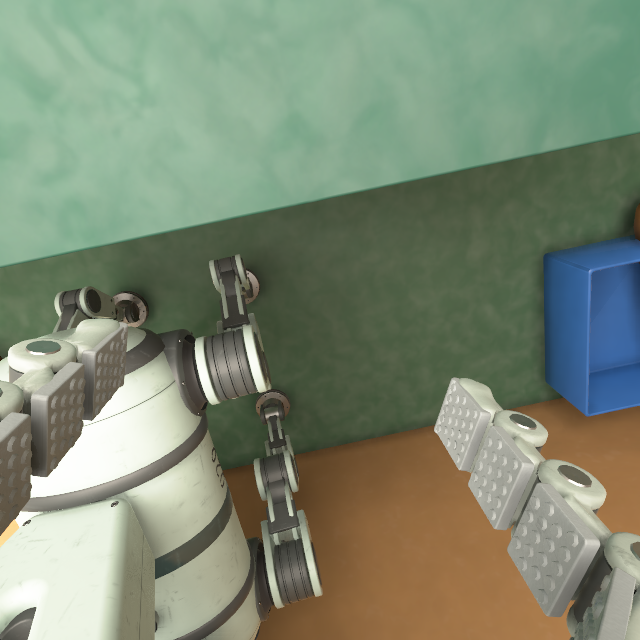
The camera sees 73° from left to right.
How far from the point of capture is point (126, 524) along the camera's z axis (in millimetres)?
452

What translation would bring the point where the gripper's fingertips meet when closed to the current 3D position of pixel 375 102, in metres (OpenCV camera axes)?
(0.042, -0.148, 0.104)

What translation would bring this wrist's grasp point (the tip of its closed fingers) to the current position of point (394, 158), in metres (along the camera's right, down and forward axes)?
(0.054, -0.120, 0.115)

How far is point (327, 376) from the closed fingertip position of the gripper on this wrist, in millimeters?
1038

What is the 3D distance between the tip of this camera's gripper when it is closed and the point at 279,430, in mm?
968

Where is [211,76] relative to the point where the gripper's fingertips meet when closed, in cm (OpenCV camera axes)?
(-5.1, -15.7, 9.4)

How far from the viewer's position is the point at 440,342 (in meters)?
1.17

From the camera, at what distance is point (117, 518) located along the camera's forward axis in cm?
45.3

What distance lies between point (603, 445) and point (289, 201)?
1121 mm

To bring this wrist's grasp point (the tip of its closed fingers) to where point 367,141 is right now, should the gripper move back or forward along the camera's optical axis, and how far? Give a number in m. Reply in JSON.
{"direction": "forward", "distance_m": 0.111}

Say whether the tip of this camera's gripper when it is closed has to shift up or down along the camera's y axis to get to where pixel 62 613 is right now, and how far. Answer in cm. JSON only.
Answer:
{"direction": "down", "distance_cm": 21.9}

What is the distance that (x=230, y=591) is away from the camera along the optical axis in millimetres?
604

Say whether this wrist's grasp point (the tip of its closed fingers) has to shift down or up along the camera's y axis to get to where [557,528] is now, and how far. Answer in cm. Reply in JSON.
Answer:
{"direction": "down", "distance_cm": 2.4}

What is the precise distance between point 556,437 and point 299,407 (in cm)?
66.9

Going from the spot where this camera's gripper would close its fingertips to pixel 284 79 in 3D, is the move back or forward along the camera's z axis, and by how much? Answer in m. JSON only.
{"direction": "forward", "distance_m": 0.097}

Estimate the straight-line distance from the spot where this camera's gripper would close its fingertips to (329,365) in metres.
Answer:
1.02

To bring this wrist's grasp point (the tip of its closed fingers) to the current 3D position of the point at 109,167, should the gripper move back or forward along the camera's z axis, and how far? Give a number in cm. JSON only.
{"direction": "forward", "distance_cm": 10.5}

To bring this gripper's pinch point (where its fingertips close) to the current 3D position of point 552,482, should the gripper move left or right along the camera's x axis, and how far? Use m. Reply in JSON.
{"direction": "right", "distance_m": 0.066}

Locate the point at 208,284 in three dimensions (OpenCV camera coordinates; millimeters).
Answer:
(-273, -87, 1067)

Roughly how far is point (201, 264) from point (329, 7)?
0.87 m
